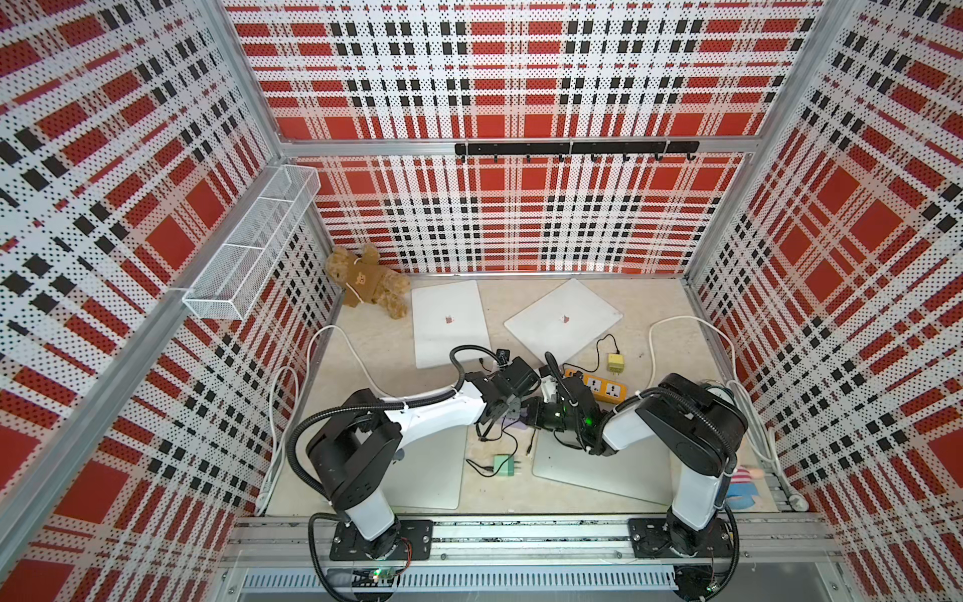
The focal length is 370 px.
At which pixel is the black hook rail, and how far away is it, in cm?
(560, 149), 90.0 cm
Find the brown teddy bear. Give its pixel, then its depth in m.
(362, 278), 1.115 m
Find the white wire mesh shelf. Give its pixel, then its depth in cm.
(225, 287), 69.5 cm
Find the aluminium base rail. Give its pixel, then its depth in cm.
(474, 560), 73.9 cm
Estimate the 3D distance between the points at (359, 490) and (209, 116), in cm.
76.7
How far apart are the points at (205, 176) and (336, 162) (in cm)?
31.6
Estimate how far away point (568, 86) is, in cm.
82.1
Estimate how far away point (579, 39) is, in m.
0.757
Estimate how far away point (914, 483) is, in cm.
60.3
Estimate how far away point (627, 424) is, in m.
0.619
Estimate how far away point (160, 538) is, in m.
0.607
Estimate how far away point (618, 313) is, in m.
1.117
